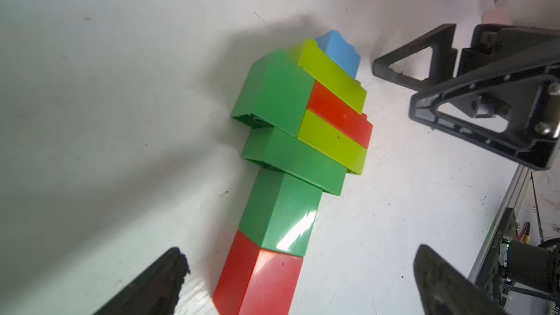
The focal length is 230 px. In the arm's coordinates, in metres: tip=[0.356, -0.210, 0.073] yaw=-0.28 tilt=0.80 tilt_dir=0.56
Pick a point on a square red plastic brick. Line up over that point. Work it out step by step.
Square red plastic brick: at (254, 293)
Where the gripper would land: (262, 232)
Gap right in the picture ~ -0.005 m
Gap up in the picture ~ -0.027 m
Picture right, in the arm's axes = (cos(yaw), sin(yaw)) = (cos(-0.28), sin(-0.28)) = (0.961, -0.276)
Picture up, in the arm's axes = (-sin(yaw), cos(yaw)) = (0.276, 0.961)
Move = gap right * picture right + gap up * picture up = -0.005 * (0.961, -0.276) + (-0.027) * (0.276, 0.961) = (-0.012, -0.025) m
Target = tip + move = (0.356, -0.210) + (-0.012, -0.025) = (0.344, -0.235) m
Distance to move = sqrt((-0.012)**2 + (-0.025)**2) = 0.028 m
Lined up to begin with (within 0.02 m)? 0.028 >= 0.02, so no
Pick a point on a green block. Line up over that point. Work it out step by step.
Green block: at (284, 201)
Where the gripper would land: (262, 232)
Gap right in the picture ~ 0.011 m
Gap up in the picture ~ 0.015 m
Picture right, in the arm's axes = (cos(yaw), sin(yaw)) = (cos(-0.28), sin(-0.28)) = (0.961, -0.276)
Picture up, in the arm's axes = (-sin(yaw), cos(yaw)) = (0.276, 0.961)
Move = gap right * picture right + gap up * picture up = 0.011 * (0.961, -0.276) + 0.015 * (0.276, 0.961) = (0.015, 0.011) m
Target = tip + move = (0.356, -0.210) + (0.015, 0.011) = (0.371, -0.199) m
Distance to move = sqrt(0.015**2 + 0.011**2) = 0.019 m
Lined up to begin with (within 0.02 m)? 0.019 < 0.02, so yes
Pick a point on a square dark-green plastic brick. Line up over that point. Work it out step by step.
Square dark-green plastic brick: at (273, 149)
Where the gripper would land: (262, 232)
Gap right in the picture ~ 0.003 m
Gap up in the picture ~ 0.041 m
Picture right, in the arm's axes = (cos(yaw), sin(yaw)) = (cos(-0.28), sin(-0.28)) = (0.961, -0.276)
Picture up, in the arm's axes = (-sin(yaw), cos(yaw)) = (0.276, 0.961)
Move = gap right * picture right + gap up * picture up = 0.003 * (0.961, -0.276) + 0.041 * (0.276, 0.961) = (0.014, 0.039) m
Target = tip + move = (0.356, -0.210) + (0.014, 0.039) = (0.370, -0.171) m
Distance to move = sqrt(0.014**2 + 0.039**2) = 0.041 m
Lined up to begin with (within 0.02 m)? 0.041 >= 0.02, so no
